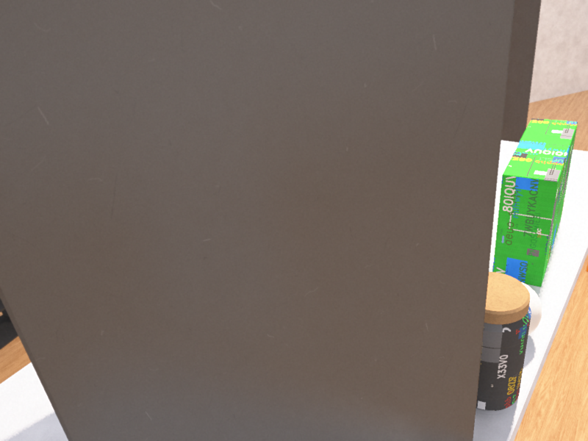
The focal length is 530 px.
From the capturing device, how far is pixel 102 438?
33.7 cm

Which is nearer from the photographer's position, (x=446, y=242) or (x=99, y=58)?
(x=99, y=58)

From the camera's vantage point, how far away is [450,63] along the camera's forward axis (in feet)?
0.964

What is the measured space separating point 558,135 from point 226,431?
589mm

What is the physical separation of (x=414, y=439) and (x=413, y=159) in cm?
25.3

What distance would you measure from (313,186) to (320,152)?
0.020 metres

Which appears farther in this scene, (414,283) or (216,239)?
(414,283)

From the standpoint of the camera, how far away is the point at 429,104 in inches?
11.87

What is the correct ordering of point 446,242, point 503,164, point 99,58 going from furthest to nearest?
point 503,164 > point 446,242 > point 99,58

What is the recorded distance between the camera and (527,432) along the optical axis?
1.434 metres

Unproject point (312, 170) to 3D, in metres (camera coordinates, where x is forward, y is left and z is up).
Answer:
(0.297, -0.010, 0.028)

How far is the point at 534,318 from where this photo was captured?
1.874 feet

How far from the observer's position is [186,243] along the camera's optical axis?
11.55 inches

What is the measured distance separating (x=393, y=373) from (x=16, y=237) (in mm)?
270

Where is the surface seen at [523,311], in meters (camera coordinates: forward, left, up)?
(0.467, -0.202, -0.080)

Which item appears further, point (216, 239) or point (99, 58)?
point (216, 239)

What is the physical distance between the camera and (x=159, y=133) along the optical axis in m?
0.261

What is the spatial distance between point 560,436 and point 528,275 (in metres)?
0.980

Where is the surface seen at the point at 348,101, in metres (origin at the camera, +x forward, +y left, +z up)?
(0.285, -0.029, 0.064)

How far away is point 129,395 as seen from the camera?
32.8 cm

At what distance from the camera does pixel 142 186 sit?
0.271 m

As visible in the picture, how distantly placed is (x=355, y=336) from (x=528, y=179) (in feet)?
1.201

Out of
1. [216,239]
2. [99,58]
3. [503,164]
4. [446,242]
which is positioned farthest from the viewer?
[503,164]
